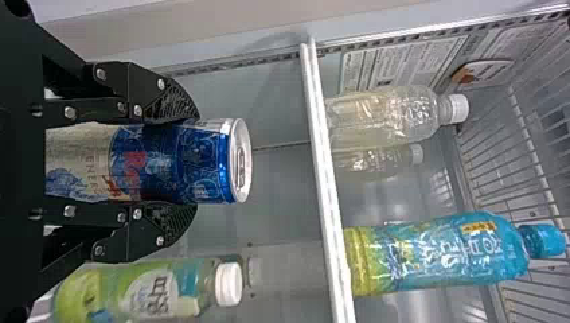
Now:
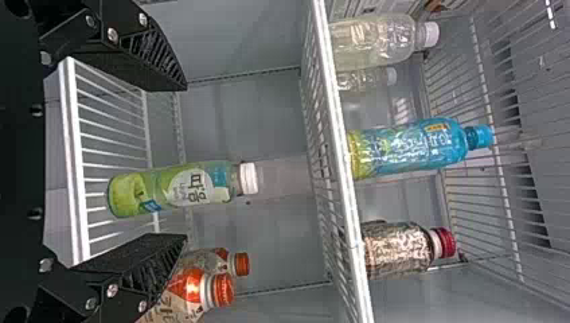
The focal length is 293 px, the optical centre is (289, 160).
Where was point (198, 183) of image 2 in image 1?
[161, 290]
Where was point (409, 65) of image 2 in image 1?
[440, 139]
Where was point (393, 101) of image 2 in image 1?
[424, 178]
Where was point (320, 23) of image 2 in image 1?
[313, 99]
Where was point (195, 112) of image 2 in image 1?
hidden
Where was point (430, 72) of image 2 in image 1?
[467, 146]
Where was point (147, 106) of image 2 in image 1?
hidden
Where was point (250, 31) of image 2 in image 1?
[254, 107]
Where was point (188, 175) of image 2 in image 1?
[152, 278]
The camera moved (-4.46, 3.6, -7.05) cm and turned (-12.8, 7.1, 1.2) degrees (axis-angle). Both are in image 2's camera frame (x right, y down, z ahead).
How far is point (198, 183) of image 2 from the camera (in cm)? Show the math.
Match in image 1: (161, 290)
Lens distortion: small
With the camera's turn undone = (161, 290) rotated by (12.8, -7.1, -1.2) degrees = (129, 226)
Disparity in x = 129 − 198 = -69 px
Pixels from centre = 129 − 289 = -160 px
Depth = (focal length × move right − pixels from centre × move ahead) ÷ disparity = (293 × (-4.46) − (-160) × (-7.05)) ÷ (-69) = (-1306.78 − 1128) ÷ (-69) = -2434.78 ÷ (-69) = 35.3 cm
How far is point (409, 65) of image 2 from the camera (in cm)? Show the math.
Match in image 1: (440, 139)
Lens distortion: small
With the camera's turn undone = (440, 139) rotated by (12.8, -7.1, -1.2) degrees = (401, 71)
Disparity in x = 401 − 409 = -8 px, too small to triangulate
Depth by eye ≈ 67.0 cm
